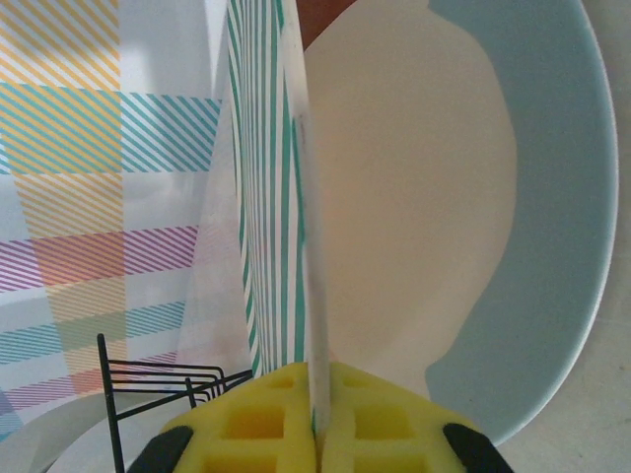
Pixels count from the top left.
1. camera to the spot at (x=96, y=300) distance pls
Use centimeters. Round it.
about 51 cm
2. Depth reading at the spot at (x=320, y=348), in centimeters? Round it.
about 7 cm
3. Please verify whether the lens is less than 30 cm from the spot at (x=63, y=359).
nope
